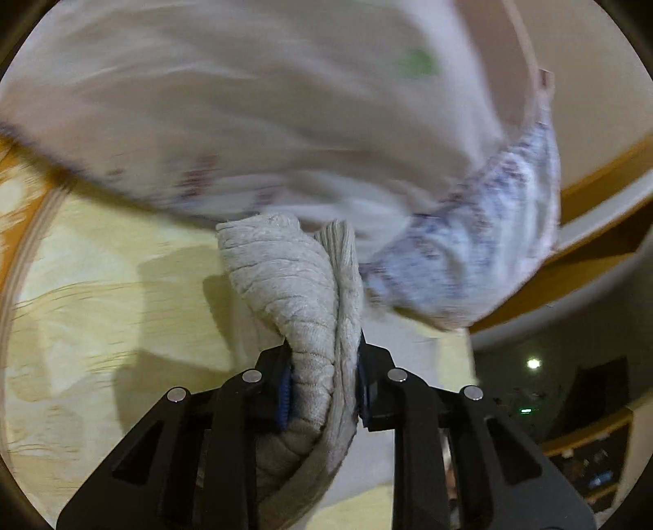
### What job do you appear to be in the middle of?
Handling a piece of knitwear

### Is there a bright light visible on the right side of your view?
Yes, there is

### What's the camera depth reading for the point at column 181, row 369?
Approximately 5.8 inches

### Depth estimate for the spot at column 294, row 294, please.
Approximately 4.1 inches

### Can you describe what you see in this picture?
A black two-fingered gripper holds a bunched, light grey ribbed knit item over a pale yellow patterned surface, with a whitish printed fabric item behind it.

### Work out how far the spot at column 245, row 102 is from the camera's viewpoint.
Approximately 4.2 inches

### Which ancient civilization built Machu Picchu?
The Inca

